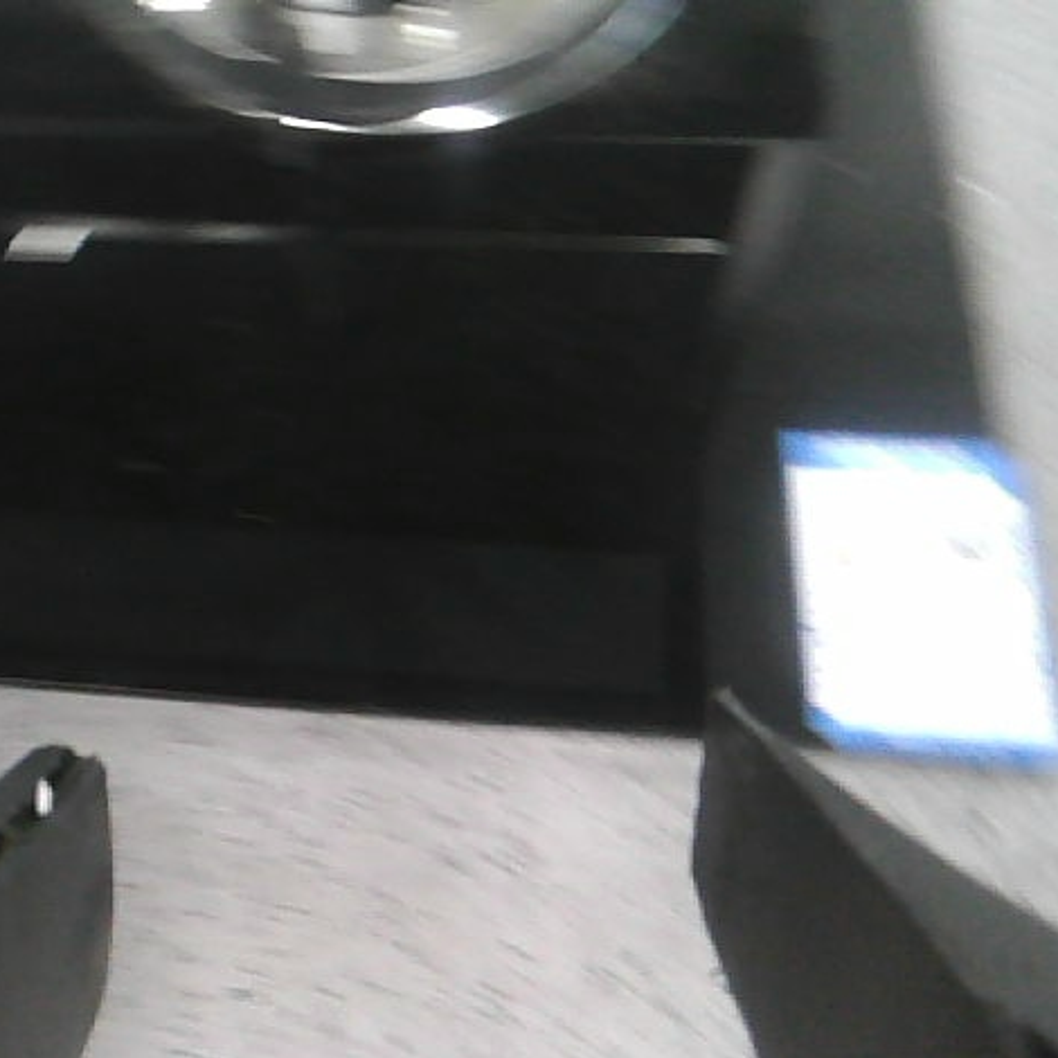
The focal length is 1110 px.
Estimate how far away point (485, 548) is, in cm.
24.8
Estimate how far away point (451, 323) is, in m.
0.27
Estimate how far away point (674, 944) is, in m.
0.22
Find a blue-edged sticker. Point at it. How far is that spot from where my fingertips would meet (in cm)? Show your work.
Where the fingertips would meet: at (404, 818), depth ≈ 11.7 cm
Blue-edged sticker: at (917, 588), depth ≈ 23.6 cm
Ahead = object depth - fingertip depth = 23.6 - 11.7 = 11.9 cm
Right of the fingertips ≈ 11.2 cm
Down from the fingertips ≈ -1.6 cm
Distance = √(ahead² + right² + down²) = √(11.9² + 11.2² + (-1.6)²) = 16.4 cm
